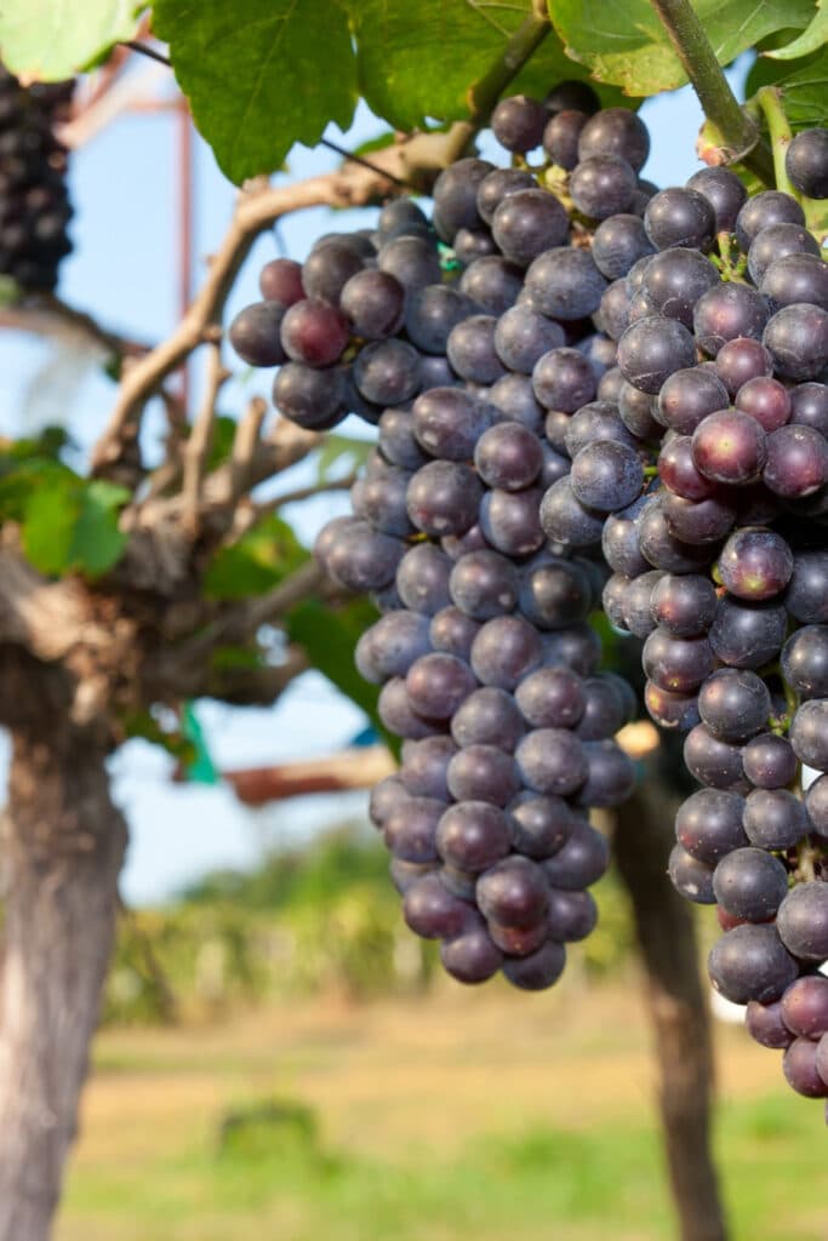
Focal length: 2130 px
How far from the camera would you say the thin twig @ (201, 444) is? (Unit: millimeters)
815

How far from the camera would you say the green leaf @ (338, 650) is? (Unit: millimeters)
864

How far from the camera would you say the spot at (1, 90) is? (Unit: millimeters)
984

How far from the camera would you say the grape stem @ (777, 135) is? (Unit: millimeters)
507

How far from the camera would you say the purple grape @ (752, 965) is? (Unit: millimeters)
472

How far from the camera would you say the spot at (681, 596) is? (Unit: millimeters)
474

